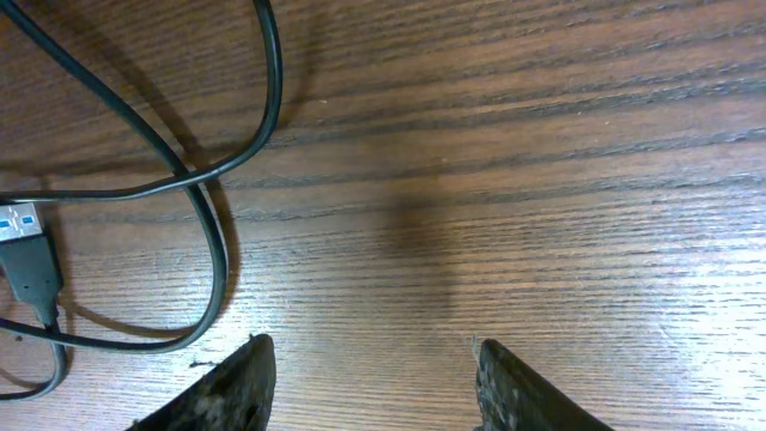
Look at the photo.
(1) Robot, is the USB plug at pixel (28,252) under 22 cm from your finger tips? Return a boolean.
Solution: True
